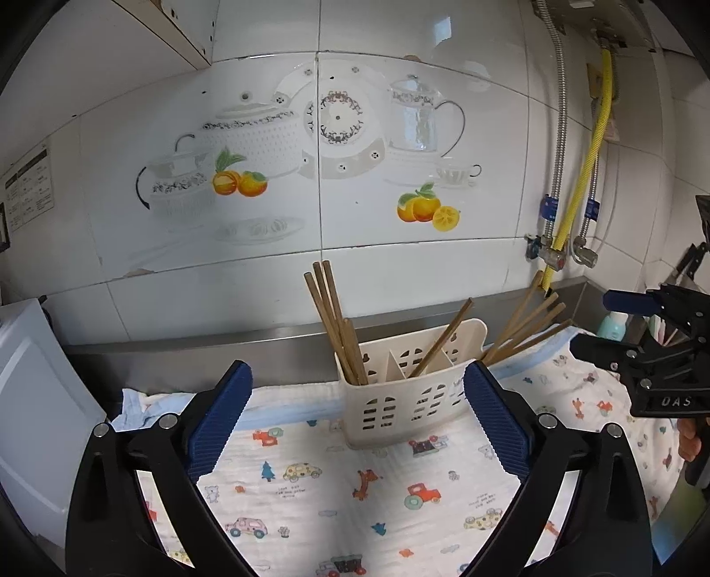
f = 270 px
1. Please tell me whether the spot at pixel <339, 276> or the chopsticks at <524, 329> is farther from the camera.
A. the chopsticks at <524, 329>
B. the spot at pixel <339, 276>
B. the spot at pixel <339, 276>
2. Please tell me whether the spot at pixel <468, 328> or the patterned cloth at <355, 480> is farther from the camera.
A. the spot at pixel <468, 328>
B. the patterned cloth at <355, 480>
A. the spot at pixel <468, 328>
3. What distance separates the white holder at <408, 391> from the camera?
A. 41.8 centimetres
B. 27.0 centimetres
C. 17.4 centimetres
B. 27.0 centimetres
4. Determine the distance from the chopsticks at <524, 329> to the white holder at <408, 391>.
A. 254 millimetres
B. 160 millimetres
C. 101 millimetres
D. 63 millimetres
B. 160 millimetres
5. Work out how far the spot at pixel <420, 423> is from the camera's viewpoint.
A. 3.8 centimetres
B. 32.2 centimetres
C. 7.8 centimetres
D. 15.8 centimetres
B. 32.2 centimetres
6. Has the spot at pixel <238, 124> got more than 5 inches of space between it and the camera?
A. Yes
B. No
A. Yes
